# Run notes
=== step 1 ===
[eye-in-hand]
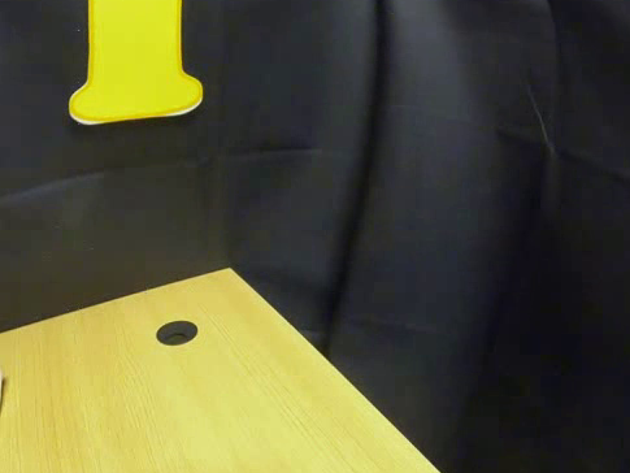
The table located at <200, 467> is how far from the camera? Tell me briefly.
0.304 m.

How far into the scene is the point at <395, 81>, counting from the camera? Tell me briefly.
Somewhere near 0.630 m.

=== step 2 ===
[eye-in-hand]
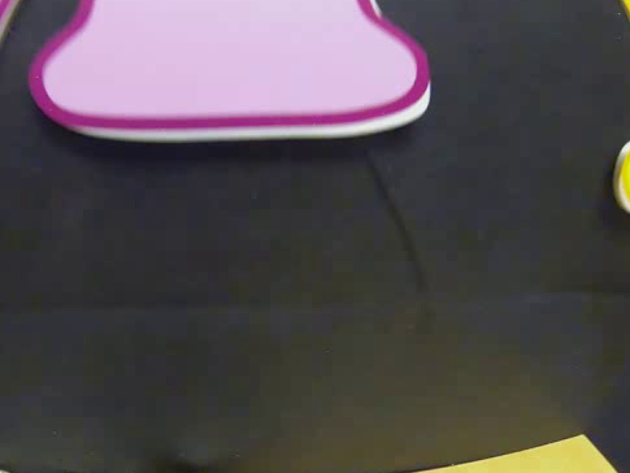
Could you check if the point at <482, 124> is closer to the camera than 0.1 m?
No

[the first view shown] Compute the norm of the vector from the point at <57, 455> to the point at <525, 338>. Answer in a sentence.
It's about 0.629 m.

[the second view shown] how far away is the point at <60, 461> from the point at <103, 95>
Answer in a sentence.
I get 0.290 m.

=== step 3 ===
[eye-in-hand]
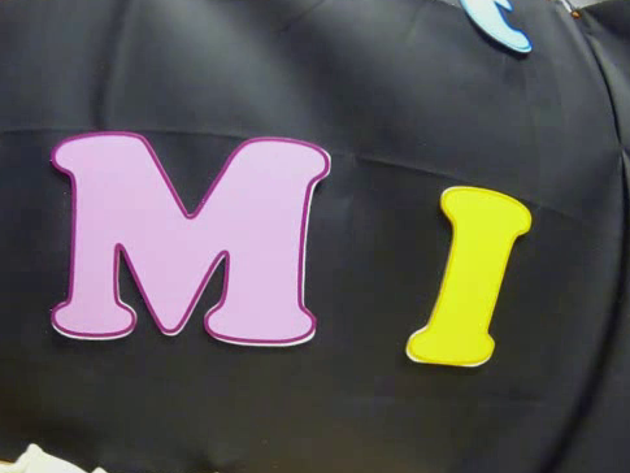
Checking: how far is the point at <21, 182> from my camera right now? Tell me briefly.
0.455 m or so.

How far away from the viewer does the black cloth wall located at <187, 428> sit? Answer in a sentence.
The depth is 0.543 m.

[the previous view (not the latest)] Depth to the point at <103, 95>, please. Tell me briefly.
Depth: 0.139 m.

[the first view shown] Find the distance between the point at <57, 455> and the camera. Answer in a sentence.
The camera is 0.291 m from the point at <57, 455>.

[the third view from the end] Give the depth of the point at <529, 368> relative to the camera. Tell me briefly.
Somewhere near 0.545 m.

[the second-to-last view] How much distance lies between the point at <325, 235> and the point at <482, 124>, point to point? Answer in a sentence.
That's roughly 0.112 m.

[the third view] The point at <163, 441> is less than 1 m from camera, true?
Yes

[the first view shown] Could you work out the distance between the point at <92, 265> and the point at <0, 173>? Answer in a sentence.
That's roughly 0.210 m.

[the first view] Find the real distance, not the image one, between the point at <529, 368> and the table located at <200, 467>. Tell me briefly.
About 0.493 m, straight-line.

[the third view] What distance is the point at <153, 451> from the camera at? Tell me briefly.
Maybe 0.539 m.

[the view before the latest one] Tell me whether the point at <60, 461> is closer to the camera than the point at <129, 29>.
No

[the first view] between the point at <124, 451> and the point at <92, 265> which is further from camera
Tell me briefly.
The point at <92, 265>, by depth.

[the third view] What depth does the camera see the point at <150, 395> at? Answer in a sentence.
The depth is 0.522 m.

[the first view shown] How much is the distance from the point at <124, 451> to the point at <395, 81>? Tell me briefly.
0.682 m or so.

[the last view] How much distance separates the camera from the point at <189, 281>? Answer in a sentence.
Its depth is about 0.510 m.

